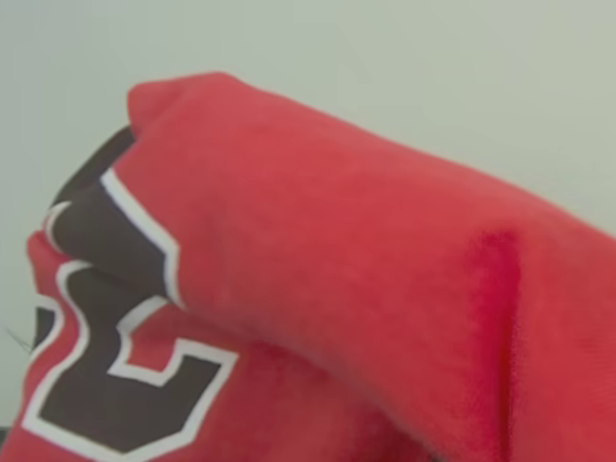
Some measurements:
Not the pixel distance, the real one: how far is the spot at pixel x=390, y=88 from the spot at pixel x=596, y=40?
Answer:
17.4 centimetres
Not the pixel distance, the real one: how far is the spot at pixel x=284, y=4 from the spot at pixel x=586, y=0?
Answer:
24.1 centimetres
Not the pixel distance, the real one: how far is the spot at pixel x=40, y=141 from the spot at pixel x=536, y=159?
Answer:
46.3 centimetres
